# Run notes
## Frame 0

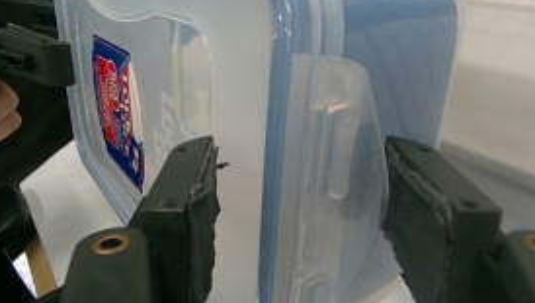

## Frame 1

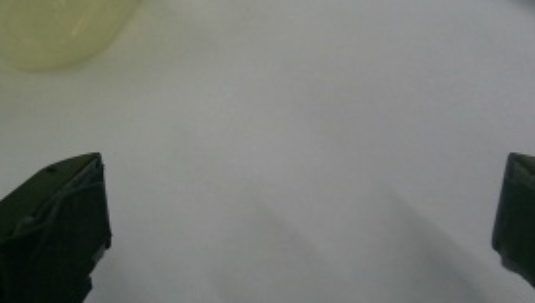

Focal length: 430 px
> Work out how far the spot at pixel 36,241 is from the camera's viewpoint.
The distance from the camera to the spot at pixel 36,241 is 6.6 centimeters.
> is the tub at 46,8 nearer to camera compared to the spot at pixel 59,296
no
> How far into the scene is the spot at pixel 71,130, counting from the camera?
The scene depth at the spot at pixel 71,130 is 15.4 centimeters.
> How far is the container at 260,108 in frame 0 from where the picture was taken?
The estimated depth of the container at 260,108 in frame 0 from the camera is 9.6 centimeters.
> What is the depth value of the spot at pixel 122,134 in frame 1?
As far as I can tell, the spot at pixel 122,134 in frame 1 is 15.1 centimeters from the camera.
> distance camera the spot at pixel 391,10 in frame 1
From where the picture was taken, the spot at pixel 391,10 in frame 1 is about 16.5 centimeters away.
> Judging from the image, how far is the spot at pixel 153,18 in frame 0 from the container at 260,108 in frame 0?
The actual distance between the spot at pixel 153,18 in frame 0 and the container at 260,108 in frame 0 is close to 8.8 centimeters.
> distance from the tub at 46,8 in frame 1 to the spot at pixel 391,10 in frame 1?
A string stretched from the tub at 46,8 in frame 1 to the spot at pixel 391,10 in frame 1 would measure 14.5 centimeters.
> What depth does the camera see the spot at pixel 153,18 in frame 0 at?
The range from the camera to the spot at pixel 153,18 in frame 0 is 16.1 centimeters.
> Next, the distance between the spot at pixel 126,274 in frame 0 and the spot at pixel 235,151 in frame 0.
The distance from the spot at pixel 126,274 in frame 0 to the spot at pixel 235,151 in frame 0 is 5.9 centimeters.
